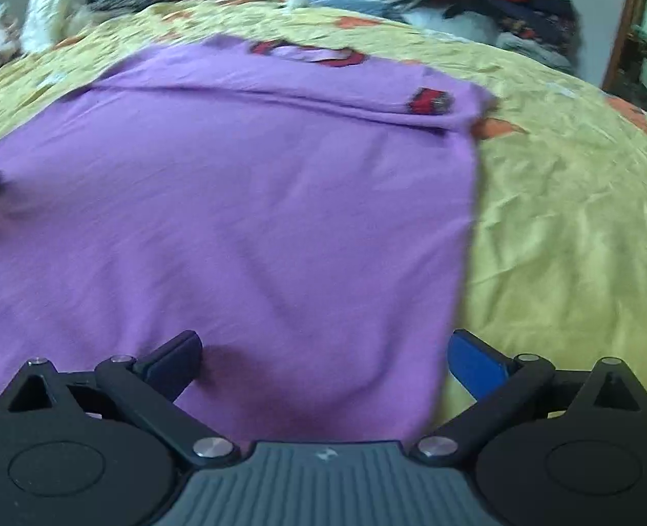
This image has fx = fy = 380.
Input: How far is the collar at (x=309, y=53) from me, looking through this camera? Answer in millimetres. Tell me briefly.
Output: The collar at (x=309, y=53) has a depth from the camera of 486 millimetres.
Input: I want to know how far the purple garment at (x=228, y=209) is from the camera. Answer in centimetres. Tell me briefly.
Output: In camera coordinates, the purple garment at (x=228, y=209) has a depth of 23.0 centimetres.
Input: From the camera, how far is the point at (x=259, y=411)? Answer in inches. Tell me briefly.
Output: The distance between the lens and the point at (x=259, y=411) is 5.6 inches.
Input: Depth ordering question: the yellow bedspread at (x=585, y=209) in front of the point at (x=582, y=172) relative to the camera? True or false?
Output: true
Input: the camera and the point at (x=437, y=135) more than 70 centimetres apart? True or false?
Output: false
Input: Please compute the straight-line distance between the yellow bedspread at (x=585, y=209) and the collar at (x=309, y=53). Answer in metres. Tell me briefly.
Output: The yellow bedspread at (x=585, y=209) and the collar at (x=309, y=53) sit about 0.417 metres from each other.
